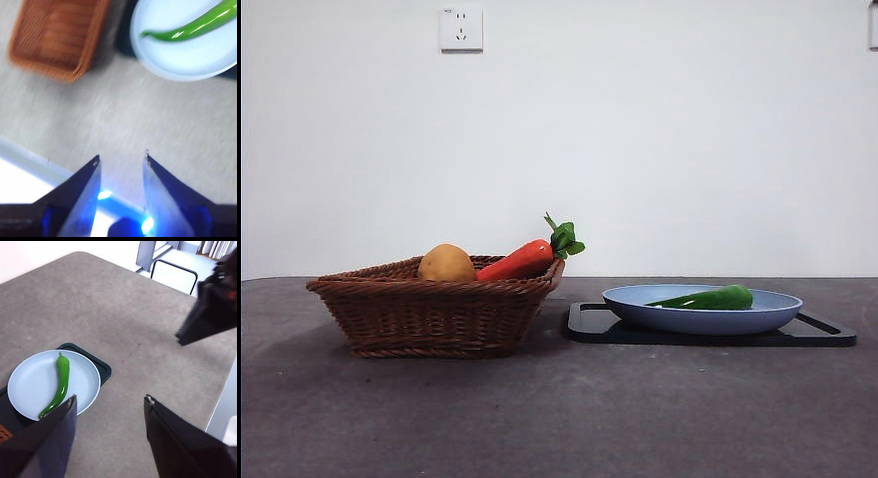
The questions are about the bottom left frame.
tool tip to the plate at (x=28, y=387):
44 cm
